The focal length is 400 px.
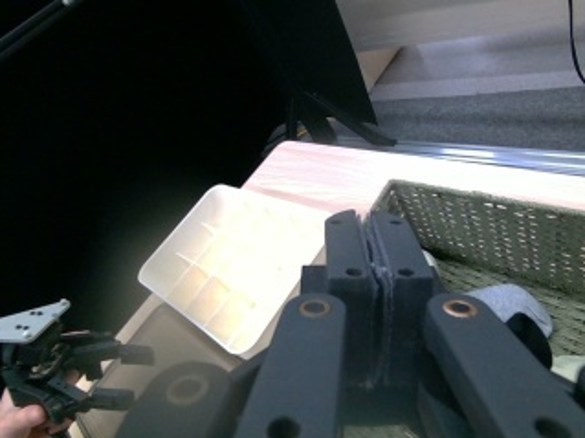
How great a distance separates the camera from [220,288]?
1.885 ft

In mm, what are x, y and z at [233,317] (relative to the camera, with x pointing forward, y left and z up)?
(530, 75, -129)

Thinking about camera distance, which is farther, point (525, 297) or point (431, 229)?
point (431, 229)

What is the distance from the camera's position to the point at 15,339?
40.4 cm

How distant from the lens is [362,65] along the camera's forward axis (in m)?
1.906

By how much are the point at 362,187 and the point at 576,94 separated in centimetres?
118.9

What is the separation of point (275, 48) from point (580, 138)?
3.665ft

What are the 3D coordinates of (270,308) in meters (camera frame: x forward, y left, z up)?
(0.521, 0.027, -0.116)

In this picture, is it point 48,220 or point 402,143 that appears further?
point 402,143

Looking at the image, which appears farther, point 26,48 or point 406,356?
point 26,48

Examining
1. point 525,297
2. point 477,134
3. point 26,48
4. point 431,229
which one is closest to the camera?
point 525,297

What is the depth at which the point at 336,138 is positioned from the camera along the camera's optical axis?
1865 mm

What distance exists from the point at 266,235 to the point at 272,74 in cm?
124.6

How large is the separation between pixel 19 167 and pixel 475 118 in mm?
1540

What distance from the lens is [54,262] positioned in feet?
4.301

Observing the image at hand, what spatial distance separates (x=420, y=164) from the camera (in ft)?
1.861

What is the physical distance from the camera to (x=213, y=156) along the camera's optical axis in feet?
5.303

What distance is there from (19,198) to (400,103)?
1.496 m

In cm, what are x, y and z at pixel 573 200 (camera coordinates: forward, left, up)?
(40.8, -30.7, 2.0)

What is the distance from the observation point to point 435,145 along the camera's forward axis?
1491 mm

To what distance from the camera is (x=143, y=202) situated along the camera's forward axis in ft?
4.787

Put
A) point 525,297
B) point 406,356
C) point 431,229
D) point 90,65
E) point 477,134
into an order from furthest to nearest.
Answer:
point 477,134
point 90,65
point 431,229
point 525,297
point 406,356

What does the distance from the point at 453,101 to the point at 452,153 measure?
355 mm
